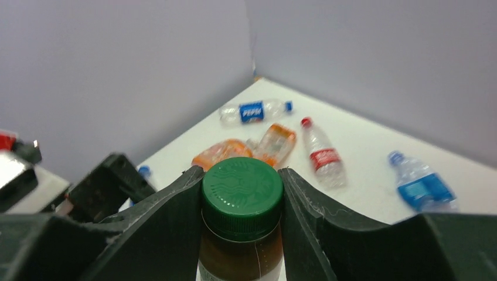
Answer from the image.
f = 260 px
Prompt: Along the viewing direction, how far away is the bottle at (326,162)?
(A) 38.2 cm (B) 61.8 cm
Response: B

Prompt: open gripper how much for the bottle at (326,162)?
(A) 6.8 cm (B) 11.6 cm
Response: A

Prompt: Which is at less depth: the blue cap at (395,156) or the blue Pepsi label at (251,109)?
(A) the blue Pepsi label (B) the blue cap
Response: B

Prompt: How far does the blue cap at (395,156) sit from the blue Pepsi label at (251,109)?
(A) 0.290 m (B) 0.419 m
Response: B

